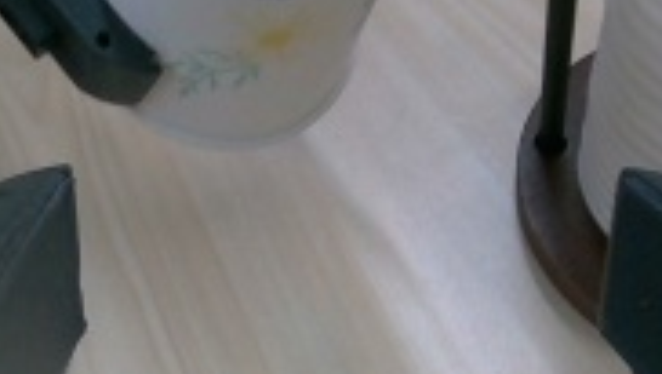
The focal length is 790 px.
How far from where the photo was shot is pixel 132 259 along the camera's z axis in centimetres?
23.4

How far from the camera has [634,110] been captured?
0.167m

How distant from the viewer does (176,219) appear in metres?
0.240

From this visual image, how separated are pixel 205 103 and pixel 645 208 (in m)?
0.085

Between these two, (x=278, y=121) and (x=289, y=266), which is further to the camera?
(x=289, y=266)

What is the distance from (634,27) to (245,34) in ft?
0.250

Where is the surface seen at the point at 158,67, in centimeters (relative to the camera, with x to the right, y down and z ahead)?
(-3.1, -2.2, 14.1)

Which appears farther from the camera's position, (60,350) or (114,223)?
(114,223)

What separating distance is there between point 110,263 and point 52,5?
0.375 feet

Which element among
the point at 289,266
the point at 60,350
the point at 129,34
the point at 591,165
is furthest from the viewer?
the point at 289,266

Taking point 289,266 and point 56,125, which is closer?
point 289,266

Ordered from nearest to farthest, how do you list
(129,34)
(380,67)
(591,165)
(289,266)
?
(129,34)
(591,165)
(289,266)
(380,67)

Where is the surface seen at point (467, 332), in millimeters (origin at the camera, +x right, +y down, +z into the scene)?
(34, 37, 205)

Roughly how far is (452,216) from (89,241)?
0.110 metres

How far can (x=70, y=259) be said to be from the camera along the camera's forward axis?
90mm

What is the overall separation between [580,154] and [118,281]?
0.438ft

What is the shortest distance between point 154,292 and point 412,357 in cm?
7.6

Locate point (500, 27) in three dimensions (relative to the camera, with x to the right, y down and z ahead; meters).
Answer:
(0.055, -0.053, 0.263)

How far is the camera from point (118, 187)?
251 mm

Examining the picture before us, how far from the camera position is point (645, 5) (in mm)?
148

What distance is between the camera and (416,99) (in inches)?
9.89

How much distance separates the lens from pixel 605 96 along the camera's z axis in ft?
0.581

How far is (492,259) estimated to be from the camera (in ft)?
0.709
